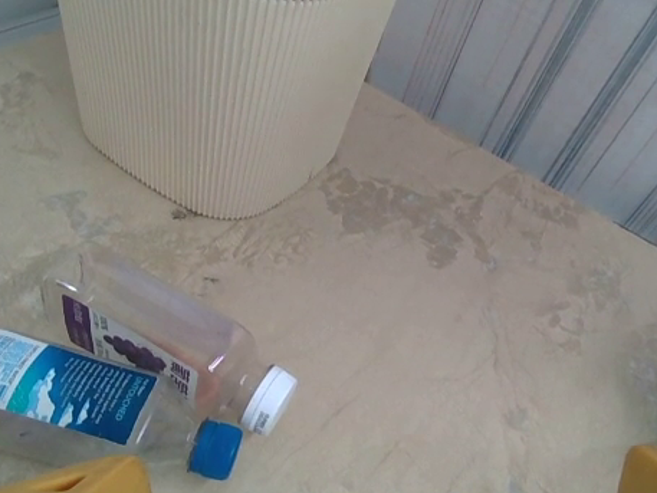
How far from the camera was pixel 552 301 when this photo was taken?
20.00 inches

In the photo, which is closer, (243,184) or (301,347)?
(301,347)

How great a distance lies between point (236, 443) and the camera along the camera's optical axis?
0.313m

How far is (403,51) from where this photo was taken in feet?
2.376

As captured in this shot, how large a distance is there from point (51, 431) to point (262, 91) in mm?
238

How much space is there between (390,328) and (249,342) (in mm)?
141

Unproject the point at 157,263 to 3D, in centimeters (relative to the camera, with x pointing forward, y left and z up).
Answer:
(43.6, 12.9, -1.3)

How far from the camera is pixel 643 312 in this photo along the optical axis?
527 millimetres

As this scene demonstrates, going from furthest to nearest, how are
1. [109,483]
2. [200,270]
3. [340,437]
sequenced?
[200,270], [340,437], [109,483]

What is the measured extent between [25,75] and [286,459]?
0.438 m

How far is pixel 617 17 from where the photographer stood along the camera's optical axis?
0.574m

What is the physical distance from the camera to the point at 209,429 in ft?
1.026

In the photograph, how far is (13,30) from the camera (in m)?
0.634

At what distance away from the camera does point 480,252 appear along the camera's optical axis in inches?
20.91

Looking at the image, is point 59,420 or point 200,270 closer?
point 59,420

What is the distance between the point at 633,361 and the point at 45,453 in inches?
18.12

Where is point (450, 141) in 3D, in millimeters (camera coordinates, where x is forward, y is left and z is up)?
(653, -144, 123)

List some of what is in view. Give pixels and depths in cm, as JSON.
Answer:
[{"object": "white cap", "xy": [269, 400], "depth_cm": 32.4}, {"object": "pale pink bin", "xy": [223, 74], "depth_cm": 36.6}]
